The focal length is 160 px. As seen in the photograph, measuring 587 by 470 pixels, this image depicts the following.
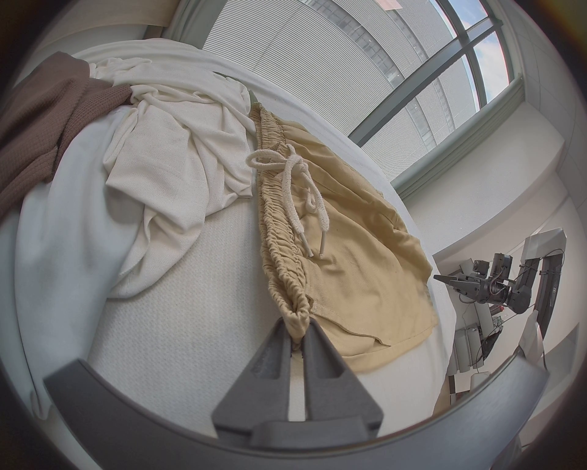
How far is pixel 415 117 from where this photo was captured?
3.175 ft

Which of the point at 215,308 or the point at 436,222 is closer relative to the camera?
the point at 215,308

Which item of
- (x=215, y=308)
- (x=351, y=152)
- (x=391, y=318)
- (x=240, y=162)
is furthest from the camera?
(x=351, y=152)

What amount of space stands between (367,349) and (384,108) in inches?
61.99

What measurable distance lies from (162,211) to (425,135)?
1.958 metres

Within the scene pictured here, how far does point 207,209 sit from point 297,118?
0.435 metres

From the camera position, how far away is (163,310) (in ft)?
0.202

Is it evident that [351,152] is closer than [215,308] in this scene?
No

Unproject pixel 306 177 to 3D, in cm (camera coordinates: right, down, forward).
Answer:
(1.2, -5.4, 14.2)

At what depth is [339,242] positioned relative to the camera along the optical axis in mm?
176

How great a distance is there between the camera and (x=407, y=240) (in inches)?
10.27

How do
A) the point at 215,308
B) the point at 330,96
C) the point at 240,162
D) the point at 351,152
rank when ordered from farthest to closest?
the point at 330,96 > the point at 351,152 > the point at 240,162 > the point at 215,308

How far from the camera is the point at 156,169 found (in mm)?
66

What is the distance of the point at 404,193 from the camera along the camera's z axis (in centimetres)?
156.4

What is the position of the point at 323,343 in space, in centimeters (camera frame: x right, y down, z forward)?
(1.4, 4.9, 6.3)

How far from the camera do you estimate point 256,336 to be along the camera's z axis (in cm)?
8.3

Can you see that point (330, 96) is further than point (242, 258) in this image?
Yes

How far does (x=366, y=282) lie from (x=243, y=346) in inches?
6.01

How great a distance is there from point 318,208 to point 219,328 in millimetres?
113

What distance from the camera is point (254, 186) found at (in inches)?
5.70

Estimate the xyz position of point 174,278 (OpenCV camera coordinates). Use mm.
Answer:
(-66, 24, 73)

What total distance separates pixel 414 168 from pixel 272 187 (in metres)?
1.889

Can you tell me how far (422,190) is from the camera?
1.513 m
